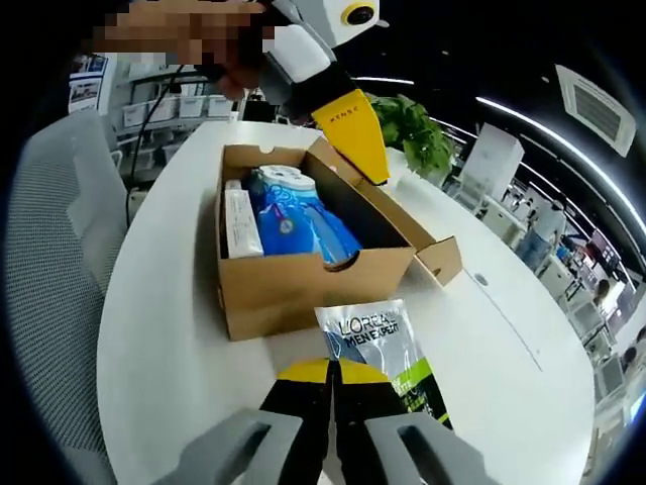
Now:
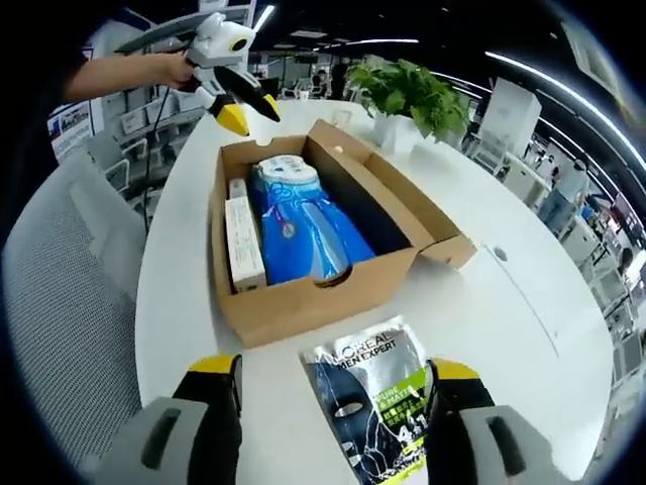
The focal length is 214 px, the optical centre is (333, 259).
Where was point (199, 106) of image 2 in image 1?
[198, 115]
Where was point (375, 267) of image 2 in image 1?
[378, 258]
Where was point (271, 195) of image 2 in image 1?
[269, 195]
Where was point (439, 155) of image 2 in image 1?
[423, 190]
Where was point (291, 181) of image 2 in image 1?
[290, 185]
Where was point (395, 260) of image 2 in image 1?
[395, 254]
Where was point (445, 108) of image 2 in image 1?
[435, 144]
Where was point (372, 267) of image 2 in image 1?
[375, 257]
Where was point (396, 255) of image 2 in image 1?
[396, 250]
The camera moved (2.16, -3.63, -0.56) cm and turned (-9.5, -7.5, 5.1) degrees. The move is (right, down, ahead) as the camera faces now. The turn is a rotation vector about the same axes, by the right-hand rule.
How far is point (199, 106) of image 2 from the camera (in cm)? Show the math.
In image 1: (198, 115)
Lens distortion: too large to triangulate
Depth by eye ~ 135.1 cm
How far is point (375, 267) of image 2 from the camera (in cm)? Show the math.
In image 1: (378, 258)
Lens distortion: small
Without the rotation = (378, 258) rotated by (9.5, 7.5, -5.1) degrees = (407, 216)
Parallax in y = 216 - 267 = -51 px
Pixels from centre = 216 - 259 = -43 px
Depth = (focal length * move down - pixels from centre * move ahead) / parallax = (214 * (-3.63) - (-43) * (-0.56)) / (-51) = (-776.82 - 24.08) / (-51) = -800.9 / (-51) = 15.7 cm
